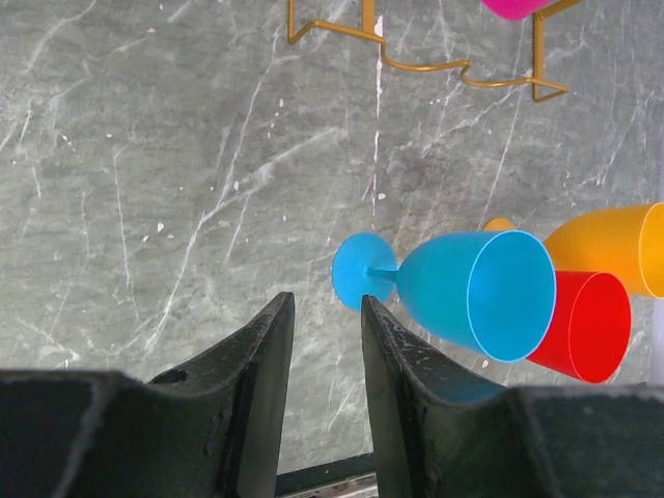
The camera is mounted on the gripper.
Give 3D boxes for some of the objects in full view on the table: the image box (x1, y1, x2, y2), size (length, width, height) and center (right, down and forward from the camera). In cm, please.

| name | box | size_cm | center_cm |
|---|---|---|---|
| blue plastic wine glass | [332, 230, 556, 362] | [8.3, 8.0, 16.5] | [7.2, 2.8, 32.1] |

